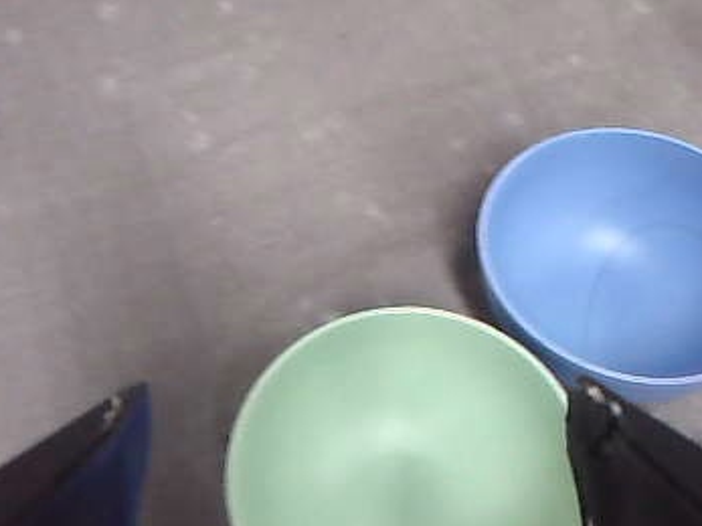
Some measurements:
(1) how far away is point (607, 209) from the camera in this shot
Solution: approximately 50.9 centimetres
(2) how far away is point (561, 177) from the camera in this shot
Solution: approximately 49.5 centimetres
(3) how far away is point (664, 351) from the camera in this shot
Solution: approximately 47.0 centimetres
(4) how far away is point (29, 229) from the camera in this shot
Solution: approximately 54.5 centimetres
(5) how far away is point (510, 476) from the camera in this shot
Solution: approximately 42.5 centimetres
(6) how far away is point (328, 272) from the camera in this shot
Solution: approximately 52.7 centimetres
